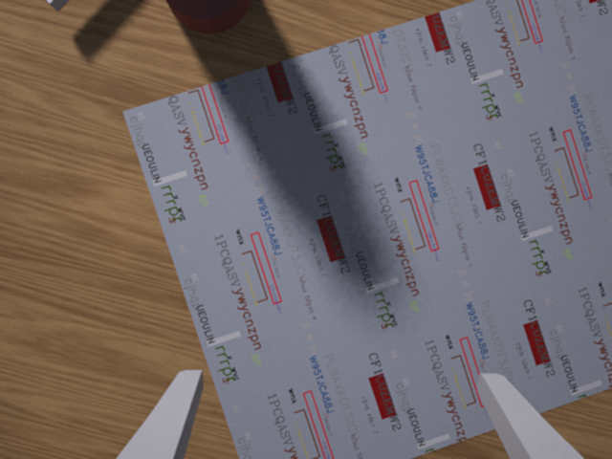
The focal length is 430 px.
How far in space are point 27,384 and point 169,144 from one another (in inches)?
5.37

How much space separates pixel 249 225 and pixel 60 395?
124 millimetres

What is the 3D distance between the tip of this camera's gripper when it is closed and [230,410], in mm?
142

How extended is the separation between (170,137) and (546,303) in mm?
207

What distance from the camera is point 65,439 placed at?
21.3 centimetres

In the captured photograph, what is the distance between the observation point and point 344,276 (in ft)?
0.715

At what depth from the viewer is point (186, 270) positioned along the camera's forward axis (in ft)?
0.704

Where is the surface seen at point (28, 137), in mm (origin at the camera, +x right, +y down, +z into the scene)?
(-135, -45, 211)

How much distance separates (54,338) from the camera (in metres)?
0.213

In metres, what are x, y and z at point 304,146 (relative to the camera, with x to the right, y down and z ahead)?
(-0.001, -0.041, 0.217)

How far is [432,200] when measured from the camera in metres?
0.219

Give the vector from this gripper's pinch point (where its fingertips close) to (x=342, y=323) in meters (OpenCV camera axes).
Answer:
(0.011, 0.015, 0.123)

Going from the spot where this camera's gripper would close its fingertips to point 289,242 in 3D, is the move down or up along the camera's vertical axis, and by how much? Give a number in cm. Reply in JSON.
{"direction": "up", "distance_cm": 2.6}

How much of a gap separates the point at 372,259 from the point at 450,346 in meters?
0.060

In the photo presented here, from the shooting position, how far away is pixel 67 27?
212 mm

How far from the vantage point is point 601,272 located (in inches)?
8.79

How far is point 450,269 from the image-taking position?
0.220 metres

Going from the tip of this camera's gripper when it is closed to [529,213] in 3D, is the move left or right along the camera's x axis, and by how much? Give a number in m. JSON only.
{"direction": "right", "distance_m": 0.106}

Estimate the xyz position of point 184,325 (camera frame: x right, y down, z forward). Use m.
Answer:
(-0.060, 0.048, 0.215)

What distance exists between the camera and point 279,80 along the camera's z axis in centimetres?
21.6
